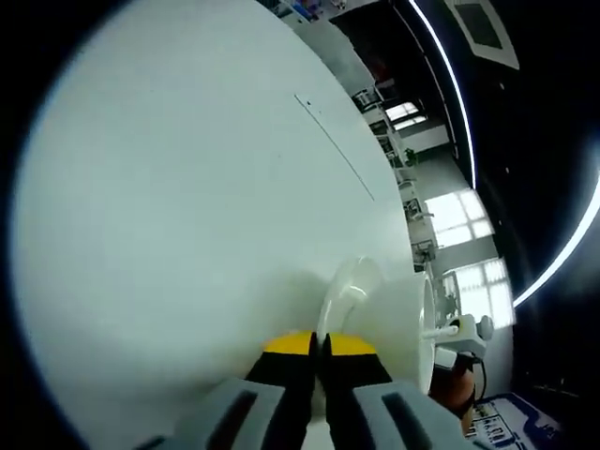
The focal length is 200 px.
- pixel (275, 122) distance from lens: 19.8 cm
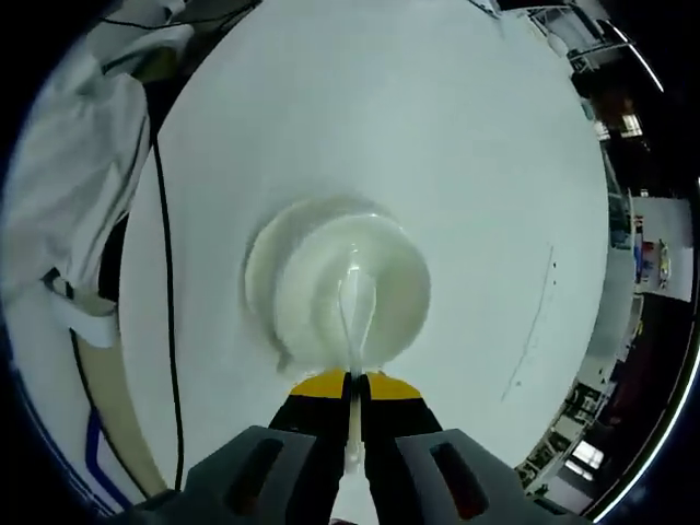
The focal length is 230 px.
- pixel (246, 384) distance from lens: 18.5 cm
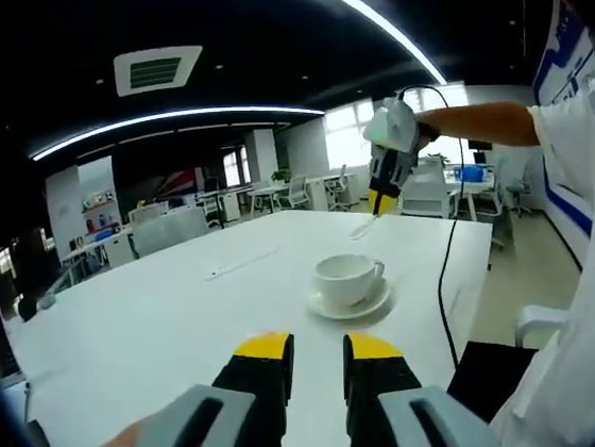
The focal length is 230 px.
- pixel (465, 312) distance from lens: 25.7 cm
